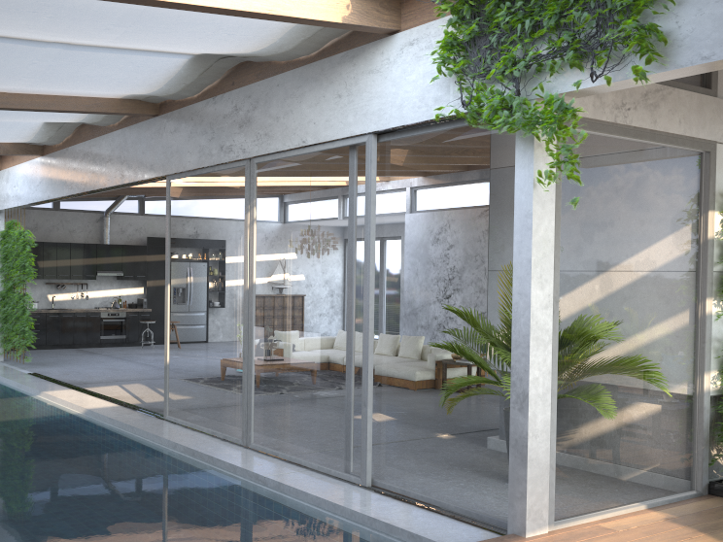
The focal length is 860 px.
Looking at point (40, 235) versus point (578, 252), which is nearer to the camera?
point (578, 252)

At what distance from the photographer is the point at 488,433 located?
18.9 ft

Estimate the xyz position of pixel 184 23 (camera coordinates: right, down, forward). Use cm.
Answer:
(-130, -181, 629)

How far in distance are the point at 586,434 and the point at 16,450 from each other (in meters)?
5.27

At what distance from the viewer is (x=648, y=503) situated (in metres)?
6.18

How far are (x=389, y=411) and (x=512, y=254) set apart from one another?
169 centimetres

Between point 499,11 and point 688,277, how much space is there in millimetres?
2533

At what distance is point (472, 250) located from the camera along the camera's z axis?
5908mm

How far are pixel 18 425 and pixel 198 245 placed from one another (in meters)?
2.88

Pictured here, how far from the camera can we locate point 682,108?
20.8 ft

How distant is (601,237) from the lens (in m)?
5.88

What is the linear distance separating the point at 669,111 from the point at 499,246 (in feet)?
5.46

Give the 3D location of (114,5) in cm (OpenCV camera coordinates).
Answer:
(-167, -180, 580)

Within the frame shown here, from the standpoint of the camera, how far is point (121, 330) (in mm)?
18933

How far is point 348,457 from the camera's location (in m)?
6.82

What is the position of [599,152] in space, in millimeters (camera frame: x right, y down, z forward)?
(1573, -782, 5859)

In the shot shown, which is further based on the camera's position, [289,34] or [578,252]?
[289,34]

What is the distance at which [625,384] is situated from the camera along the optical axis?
6055 mm

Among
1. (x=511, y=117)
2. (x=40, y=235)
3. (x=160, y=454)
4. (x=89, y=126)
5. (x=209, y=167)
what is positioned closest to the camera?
(x=511, y=117)

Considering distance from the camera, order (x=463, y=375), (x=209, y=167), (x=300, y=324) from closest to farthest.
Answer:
(x=463, y=375) → (x=300, y=324) → (x=209, y=167)

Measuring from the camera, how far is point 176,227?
9334 millimetres

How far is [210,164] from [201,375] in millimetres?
2168

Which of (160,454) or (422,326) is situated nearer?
(422,326)
